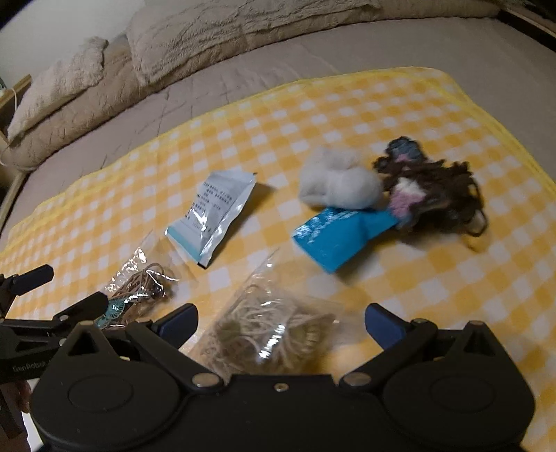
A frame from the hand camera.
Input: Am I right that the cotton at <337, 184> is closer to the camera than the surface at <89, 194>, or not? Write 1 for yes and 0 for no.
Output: 1
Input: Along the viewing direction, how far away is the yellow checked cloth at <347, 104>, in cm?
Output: 28.8 cm
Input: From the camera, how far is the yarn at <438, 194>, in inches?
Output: 6.0 in
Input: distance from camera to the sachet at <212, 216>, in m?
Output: 0.219 m
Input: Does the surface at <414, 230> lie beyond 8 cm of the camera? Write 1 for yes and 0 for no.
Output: 1
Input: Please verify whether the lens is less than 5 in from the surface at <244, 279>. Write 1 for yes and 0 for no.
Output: 0
